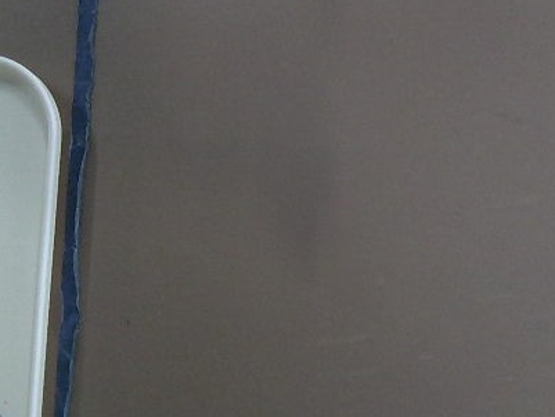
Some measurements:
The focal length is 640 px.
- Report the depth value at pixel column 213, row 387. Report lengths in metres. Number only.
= 0.291
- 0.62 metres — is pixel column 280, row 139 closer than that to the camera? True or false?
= true
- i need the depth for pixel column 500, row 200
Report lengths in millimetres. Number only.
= 269
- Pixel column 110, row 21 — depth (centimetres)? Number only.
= 29.4
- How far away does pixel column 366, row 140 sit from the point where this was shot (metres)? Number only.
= 0.278
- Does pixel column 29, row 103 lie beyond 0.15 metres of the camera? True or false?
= true
